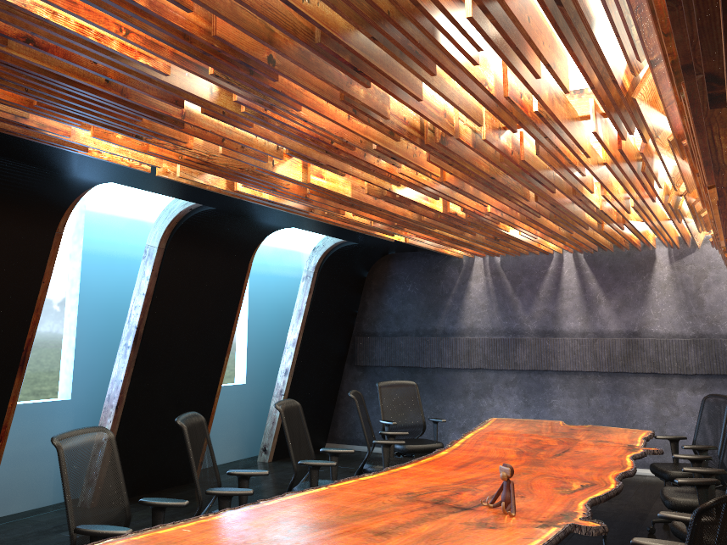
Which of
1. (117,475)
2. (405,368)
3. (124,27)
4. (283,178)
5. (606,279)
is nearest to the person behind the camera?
(124,27)

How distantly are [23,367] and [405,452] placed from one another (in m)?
4.08

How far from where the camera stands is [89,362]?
849 centimetres

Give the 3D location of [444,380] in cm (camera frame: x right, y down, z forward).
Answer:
(120, 161, 1152)

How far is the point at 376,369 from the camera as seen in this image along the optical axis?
12022 mm

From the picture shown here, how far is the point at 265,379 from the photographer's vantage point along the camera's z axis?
11.7 metres

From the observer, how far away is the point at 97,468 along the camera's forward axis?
13.9 ft

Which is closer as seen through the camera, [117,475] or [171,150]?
[117,475]

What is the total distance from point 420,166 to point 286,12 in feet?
8.09

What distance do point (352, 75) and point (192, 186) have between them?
11.5 feet

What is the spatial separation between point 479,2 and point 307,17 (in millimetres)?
641

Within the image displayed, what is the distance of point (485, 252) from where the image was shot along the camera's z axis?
10.5m

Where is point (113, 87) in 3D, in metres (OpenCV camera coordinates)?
(-1.24, -0.91, 3.57)

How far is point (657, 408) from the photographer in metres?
10.2

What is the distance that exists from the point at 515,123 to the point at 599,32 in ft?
4.55

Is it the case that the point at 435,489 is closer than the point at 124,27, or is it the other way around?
the point at 124,27

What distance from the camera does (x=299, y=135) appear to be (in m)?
4.38

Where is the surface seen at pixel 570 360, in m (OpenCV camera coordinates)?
(2.88, 1.20, 10.71)

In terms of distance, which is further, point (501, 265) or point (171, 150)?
point (501, 265)

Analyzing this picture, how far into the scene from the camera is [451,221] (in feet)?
25.6

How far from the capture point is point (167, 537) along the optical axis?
11.8 feet

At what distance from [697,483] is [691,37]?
4.71 metres

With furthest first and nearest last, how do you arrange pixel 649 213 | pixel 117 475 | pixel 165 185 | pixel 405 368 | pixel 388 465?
pixel 405 368 > pixel 649 213 > pixel 388 465 > pixel 165 185 > pixel 117 475
